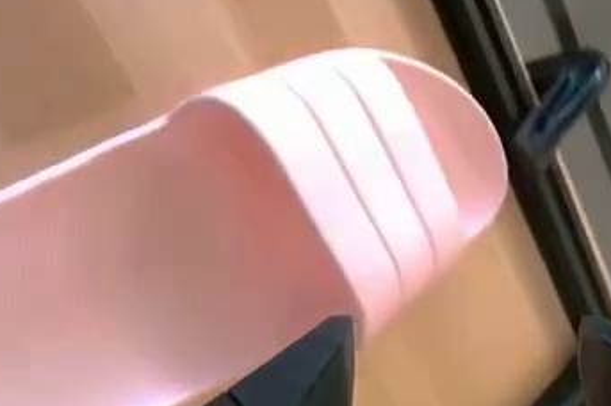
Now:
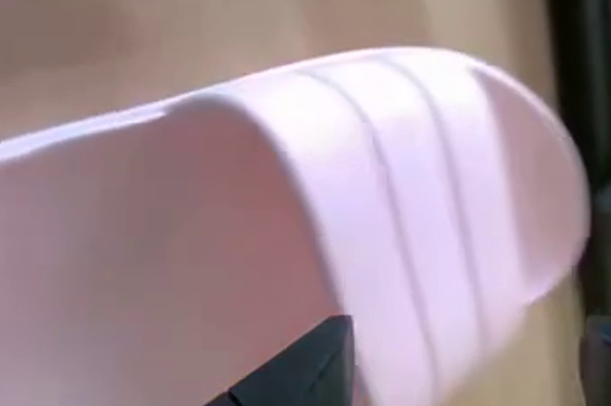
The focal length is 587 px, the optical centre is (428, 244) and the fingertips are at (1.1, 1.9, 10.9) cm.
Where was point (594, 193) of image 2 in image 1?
[508, 139]
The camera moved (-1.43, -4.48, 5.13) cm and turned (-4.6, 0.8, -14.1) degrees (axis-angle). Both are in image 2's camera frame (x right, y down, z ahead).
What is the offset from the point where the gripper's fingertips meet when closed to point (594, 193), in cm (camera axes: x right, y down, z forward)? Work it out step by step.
Match in image 1: (508, 139)
Lens distortion: small
Without the rotation = (508, 139) rotated by (4.6, -0.8, 14.1) degrees = (530, 112)
Disparity in y = 112 − 193 = -81 px
Pixels from centre = 112 − 244 = -132 px
Depth = (focal length × move down − pixels from centre × move ahead) / disparity = (587 × (-4.48) − (-132) × 5.13) / (-81) = (-2629.76 − (-677.16)) / (-81) = -1952.6 / (-81) = 24.1 cm
Right of the camera = (x − centre x) × depth / focal length = (594 − 428) × 24.1 / 587 = 6.8 cm
Down from the camera = (y − centre y) × depth / focal length = (193 − 244) × 24.1 / 587 = -2.1 cm
From the fingertips = (right, down, depth) − fingertips = (6.8, -2.1, 24.1) − (1.1, 1.9, 10.9) = (5.7, -4.0, 13.2) cm
Is that point where the fingertips would close? no
